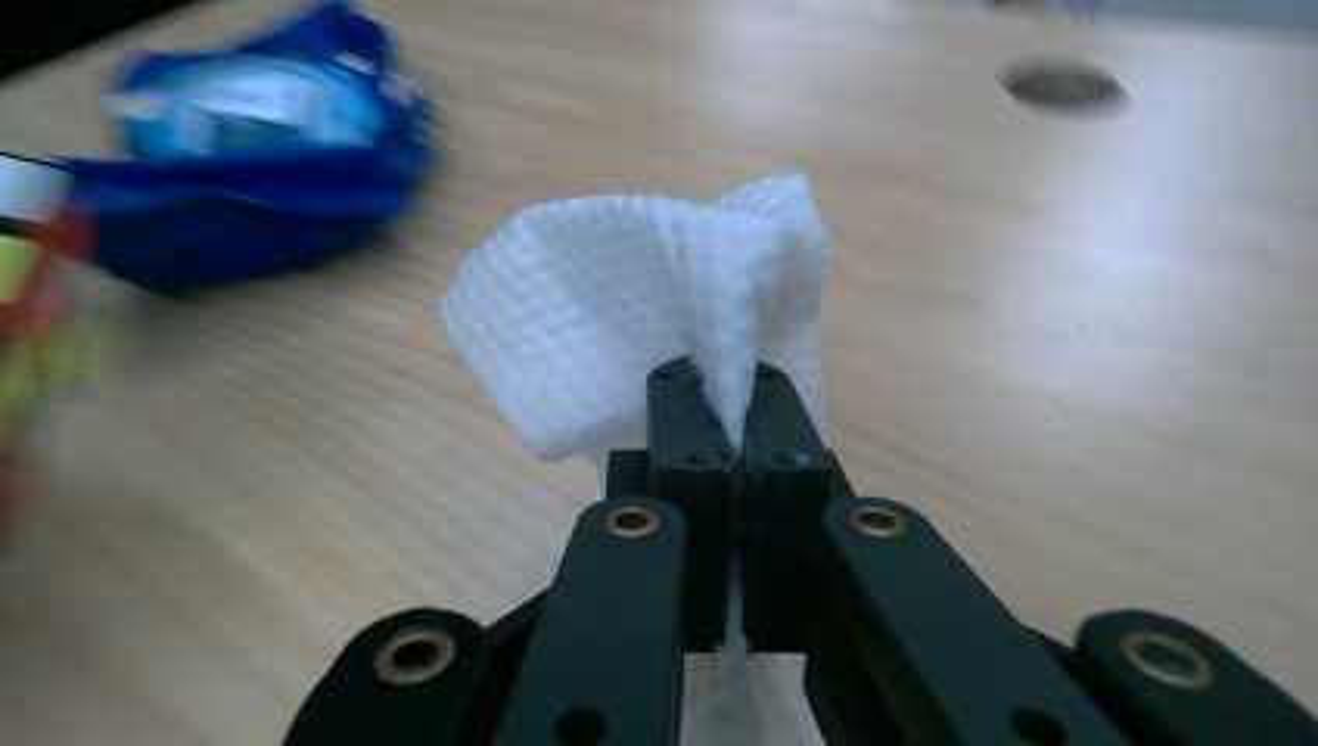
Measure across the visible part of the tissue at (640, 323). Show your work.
Actual size ≈ 7.5 cm
Endpoints: (454, 343), (819, 305)
Size in the image = sqrt((819 - 454)^2 + (343 - 305)^2) = 367 px
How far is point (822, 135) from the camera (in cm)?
29.6
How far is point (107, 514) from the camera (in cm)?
18.9
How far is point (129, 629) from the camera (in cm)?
16.5
